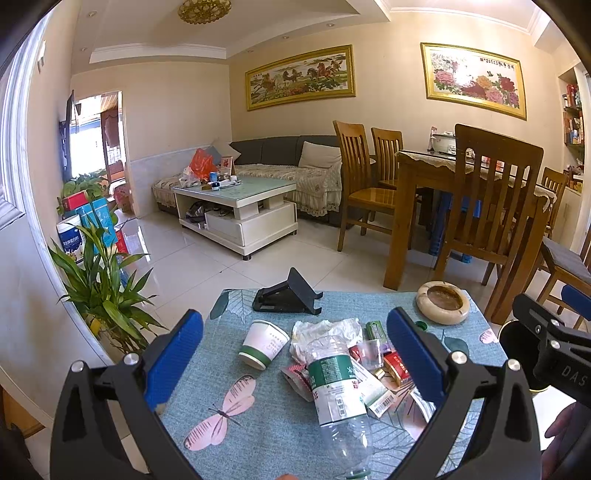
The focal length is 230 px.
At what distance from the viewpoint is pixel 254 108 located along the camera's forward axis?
305.7cm

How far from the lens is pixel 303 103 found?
101.95 inches

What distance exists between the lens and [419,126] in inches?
74.72

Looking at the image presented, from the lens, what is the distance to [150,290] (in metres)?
1.273

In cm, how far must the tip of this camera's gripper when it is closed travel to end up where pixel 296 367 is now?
24.9

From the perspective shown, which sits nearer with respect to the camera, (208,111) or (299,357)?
(299,357)

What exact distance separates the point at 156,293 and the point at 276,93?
2.972 meters

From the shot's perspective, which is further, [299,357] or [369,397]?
[299,357]

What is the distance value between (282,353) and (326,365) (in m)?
0.128

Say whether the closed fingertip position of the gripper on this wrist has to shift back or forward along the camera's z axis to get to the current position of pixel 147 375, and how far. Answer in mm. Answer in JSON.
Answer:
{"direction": "back", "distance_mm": 71}

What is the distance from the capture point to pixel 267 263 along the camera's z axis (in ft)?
5.030

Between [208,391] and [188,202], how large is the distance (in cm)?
219.9

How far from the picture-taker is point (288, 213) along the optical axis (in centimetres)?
181.7

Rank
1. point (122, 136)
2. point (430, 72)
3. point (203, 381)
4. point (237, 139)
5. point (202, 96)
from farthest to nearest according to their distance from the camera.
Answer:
point (237, 139) → point (202, 96) → point (122, 136) → point (430, 72) → point (203, 381)

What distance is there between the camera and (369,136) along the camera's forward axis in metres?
2.282

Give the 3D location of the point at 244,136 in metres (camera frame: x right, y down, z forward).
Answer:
(-0.862, -1.820, 3.411)

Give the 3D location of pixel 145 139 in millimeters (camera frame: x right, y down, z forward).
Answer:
(-2123, -1491, 2434)

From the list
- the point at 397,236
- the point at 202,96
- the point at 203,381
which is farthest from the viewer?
the point at 202,96

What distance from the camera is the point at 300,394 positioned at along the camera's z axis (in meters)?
0.287

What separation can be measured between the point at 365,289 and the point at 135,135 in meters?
3.330

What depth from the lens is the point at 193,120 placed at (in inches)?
114.89

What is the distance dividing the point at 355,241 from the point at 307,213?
0.584 meters

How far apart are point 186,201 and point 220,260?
965mm

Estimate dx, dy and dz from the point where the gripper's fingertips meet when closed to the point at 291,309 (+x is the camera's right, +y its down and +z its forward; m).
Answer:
(-0.010, 0.097, 0.321)

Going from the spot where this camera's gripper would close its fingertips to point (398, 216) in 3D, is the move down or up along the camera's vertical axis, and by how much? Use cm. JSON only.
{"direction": "up", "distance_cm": 17.5}

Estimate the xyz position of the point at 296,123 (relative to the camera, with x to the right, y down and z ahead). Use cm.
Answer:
(0.0, -165.7, 279.0)

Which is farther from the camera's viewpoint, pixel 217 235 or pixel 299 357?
pixel 217 235
